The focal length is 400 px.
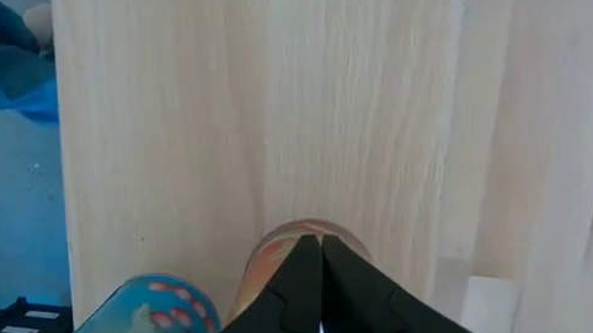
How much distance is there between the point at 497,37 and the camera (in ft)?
1.08

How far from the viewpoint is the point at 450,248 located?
35.5 cm

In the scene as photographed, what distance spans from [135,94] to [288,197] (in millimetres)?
92

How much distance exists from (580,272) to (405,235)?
9.94 inches

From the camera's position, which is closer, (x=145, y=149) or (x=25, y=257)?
(x=145, y=149)

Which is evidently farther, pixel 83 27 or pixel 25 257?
pixel 25 257

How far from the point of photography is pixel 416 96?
192 mm

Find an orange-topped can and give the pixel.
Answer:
(300, 227)

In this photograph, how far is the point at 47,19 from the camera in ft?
3.47

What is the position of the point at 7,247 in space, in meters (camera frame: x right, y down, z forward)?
(-0.931, 0.261, 1.224)

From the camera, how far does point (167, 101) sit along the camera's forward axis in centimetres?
19.7

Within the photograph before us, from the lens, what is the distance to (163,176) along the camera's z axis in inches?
7.98

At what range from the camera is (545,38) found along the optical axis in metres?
0.33

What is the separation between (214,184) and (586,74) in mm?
312

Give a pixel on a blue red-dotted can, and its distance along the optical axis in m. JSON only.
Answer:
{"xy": [165, 305], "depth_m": 0.182}

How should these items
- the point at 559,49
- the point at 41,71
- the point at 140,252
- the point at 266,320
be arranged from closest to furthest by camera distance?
the point at 266,320
the point at 140,252
the point at 559,49
the point at 41,71

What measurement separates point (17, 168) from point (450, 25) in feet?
4.46

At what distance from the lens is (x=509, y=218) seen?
0.35 metres

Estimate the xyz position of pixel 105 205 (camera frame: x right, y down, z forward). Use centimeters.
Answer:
(-10.2, 2.1, 20.6)
